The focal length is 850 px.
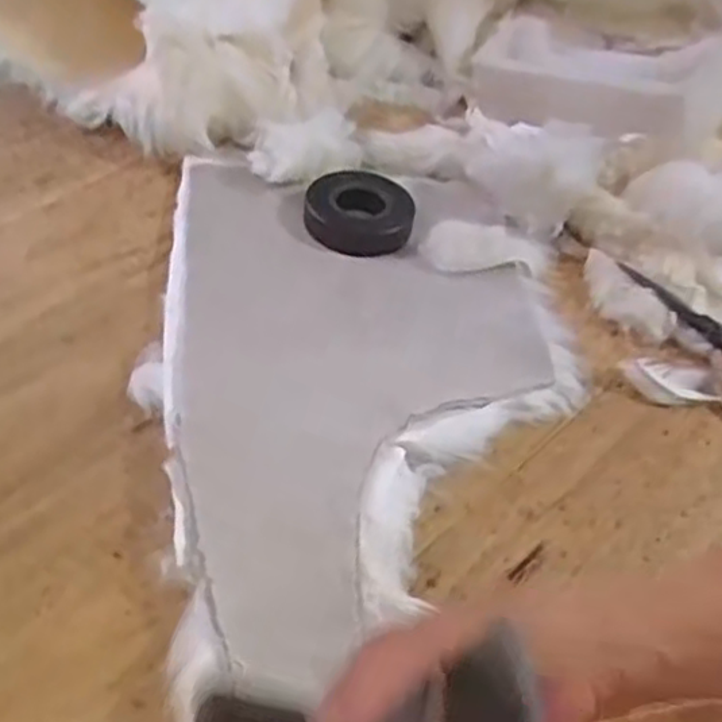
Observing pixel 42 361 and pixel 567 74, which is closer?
pixel 42 361

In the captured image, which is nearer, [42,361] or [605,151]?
[42,361]

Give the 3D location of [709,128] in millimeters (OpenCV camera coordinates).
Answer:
(322, -210, 824)

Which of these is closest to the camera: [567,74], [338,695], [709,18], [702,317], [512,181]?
[338,695]

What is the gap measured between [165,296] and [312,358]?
13.1 centimetres

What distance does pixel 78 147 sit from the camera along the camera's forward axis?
0.80m

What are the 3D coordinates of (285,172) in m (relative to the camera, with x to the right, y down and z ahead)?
(-0.065, -0.157, 0.757)

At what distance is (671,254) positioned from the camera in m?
0.71

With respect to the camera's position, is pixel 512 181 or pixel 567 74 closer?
pixel 512 181

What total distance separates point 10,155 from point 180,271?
9.51 inches

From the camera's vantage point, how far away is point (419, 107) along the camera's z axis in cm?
93.8

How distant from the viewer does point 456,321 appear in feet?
2.04

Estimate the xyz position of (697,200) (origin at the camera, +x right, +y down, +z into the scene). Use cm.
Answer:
(27.7, -12.9, 72.8)

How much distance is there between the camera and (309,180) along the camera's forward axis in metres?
0.77

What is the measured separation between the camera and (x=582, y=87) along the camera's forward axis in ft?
2.68

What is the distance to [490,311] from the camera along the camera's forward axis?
645 mm

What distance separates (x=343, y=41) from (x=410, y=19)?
0.484 feet

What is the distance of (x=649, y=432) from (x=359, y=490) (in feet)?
0.74

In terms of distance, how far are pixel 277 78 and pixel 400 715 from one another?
2.094 ft

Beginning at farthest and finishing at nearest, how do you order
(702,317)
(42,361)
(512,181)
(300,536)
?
(512,181), (702,317), (42,361), (300,536)

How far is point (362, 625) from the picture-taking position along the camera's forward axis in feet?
1.43

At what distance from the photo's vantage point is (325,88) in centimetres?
93.4

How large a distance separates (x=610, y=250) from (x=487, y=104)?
0.27 m
